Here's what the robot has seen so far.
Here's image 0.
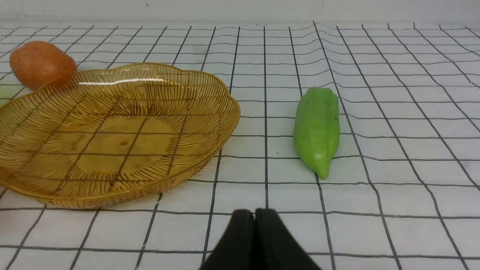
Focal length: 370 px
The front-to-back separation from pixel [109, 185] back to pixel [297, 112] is 5 cm.
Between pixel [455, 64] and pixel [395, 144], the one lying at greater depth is pixel [455, 64].
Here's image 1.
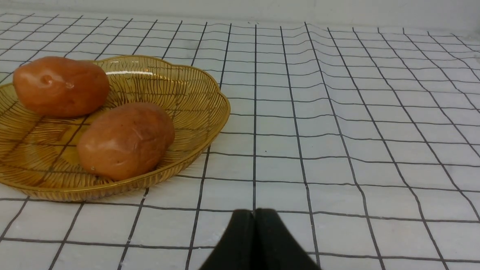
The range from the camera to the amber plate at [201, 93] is 43 cm.
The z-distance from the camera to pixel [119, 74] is 46 cm.
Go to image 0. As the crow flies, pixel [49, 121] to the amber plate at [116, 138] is 9 cm.
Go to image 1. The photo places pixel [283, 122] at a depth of 43 cm.
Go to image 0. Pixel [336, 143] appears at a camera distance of 35 cm.
